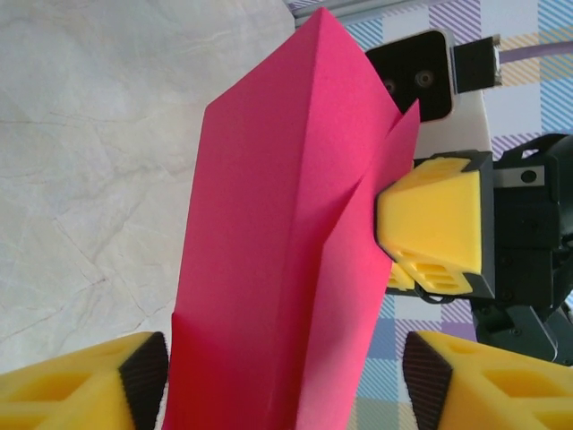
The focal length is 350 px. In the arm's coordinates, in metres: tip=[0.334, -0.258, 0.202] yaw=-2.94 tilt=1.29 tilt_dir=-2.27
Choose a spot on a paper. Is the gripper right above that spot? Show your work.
Paper: pixel (286, 269)
Where the gripper would land: (284, 349)
Error right in the image: about -0.010 m
Error up in the image: about 0.020 m
Image right, in the arm's axes = (cos(yaw), sin(yaw)) = (cos(-2.94), sin(-2.94)) = (-0.980, -0.200)
Image up, in the arm's axes = (-sin(yaw), cos(yaw)) = (0.200, -0.980)
Move = error right * image right + error up * image up = -0.010 * (-0.980, -0.200) + 0.020 * (0.200, -0.980) = (0.014, -0.018) m
Goal = tip + move = (0.334, -0.258) + (0.014, -0.018) = (0.348, -0.276) m
Length of the move = sqrt(0.014^2 + (-0.018)^2) = 0.023 m
Lined up (within 0.02 m)? 0.023 >= 0.02, so no
